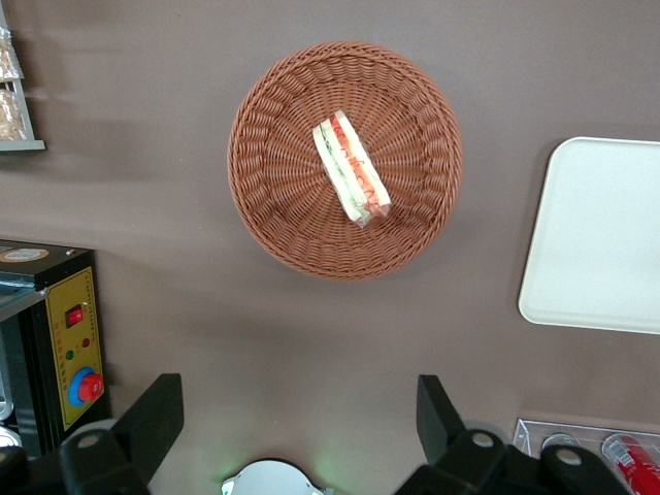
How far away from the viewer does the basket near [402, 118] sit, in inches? 20.3 in
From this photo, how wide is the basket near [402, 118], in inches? 11.4 in
